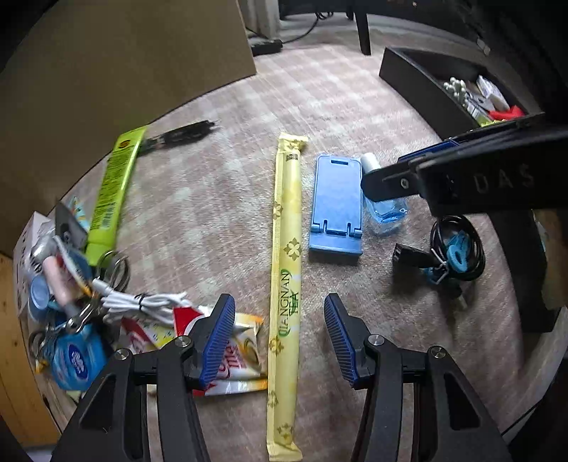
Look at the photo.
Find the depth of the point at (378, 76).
approx. 192mm
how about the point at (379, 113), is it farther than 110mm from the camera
yep
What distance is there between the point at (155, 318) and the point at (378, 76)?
approx. 329mm
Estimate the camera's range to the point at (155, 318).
approx. 117mm
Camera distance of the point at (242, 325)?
approx. 120mm
